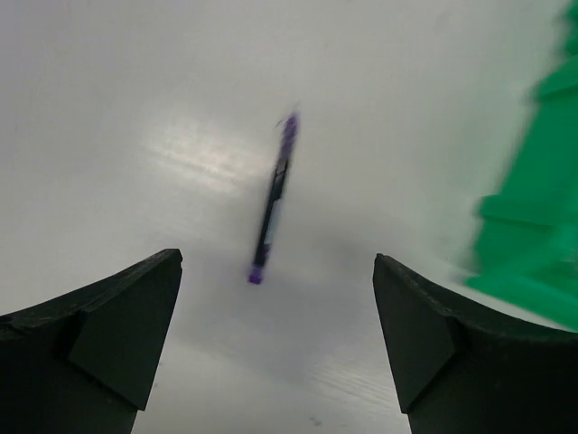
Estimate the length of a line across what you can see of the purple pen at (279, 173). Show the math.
Physical size ≈ 12.6 cm
Edge pixels: (255, 283), (294, 112)
Apparent size = √((294 − 255)² + (283 − 112)²) = 175 px
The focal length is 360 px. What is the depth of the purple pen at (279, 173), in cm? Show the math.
Distance from the camera = focal length × physical size ÷ apparent size = 360 × 12.6 ÷ 175 = 25.9 cm
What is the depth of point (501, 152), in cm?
27.4
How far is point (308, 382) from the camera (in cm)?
26.2
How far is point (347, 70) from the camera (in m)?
0.259
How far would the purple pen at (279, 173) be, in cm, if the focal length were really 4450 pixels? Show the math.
Distance from the camera = focal length × physical size ÷ apparent size = 4450 × 12.6 ÷ 175 = 320.4 cm
